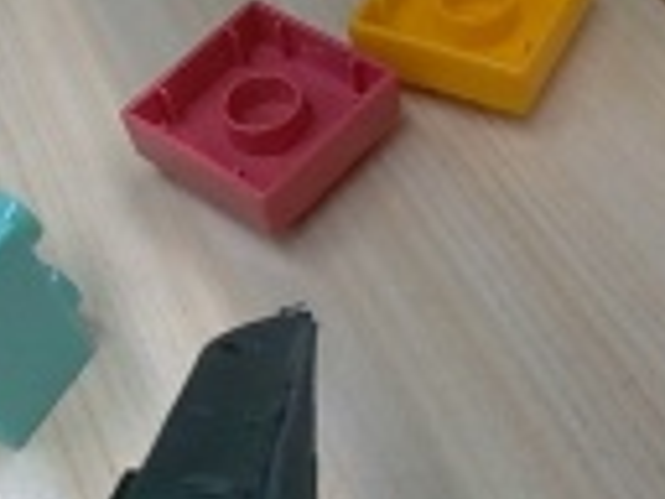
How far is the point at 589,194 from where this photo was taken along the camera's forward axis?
0.176 meters

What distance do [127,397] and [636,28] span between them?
107mm

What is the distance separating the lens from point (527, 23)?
18.9 cm

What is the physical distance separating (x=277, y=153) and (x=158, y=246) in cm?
2.4

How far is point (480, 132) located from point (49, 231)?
2.84 inches

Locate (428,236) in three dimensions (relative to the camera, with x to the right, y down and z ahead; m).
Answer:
(0.015, -0.002, 0.176)

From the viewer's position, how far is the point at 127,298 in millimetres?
177

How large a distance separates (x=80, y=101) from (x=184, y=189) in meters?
0.030

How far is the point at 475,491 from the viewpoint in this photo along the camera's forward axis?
0.489ft

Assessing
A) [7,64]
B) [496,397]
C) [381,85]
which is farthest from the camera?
[7,64]

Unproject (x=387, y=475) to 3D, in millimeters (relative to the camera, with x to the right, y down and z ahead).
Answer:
(8, 31, 153)

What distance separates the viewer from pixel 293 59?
192 millimetres

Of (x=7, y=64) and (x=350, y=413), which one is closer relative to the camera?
(x=350, y=413)

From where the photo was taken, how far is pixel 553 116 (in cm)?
18.7

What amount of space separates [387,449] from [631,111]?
0.072 metres

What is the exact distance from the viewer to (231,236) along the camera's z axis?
0.182 meters

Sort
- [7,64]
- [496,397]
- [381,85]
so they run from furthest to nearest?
1. [7,64]
2. [381,85]
3. [496,397]

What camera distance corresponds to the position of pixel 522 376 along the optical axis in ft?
0.520

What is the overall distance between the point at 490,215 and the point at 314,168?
0.093ft

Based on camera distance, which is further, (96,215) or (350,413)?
(96,215)

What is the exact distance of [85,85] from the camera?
20.8cm

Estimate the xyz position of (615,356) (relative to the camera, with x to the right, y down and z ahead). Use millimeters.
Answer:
(41, 15, 158)

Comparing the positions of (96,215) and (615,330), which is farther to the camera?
(96,215)
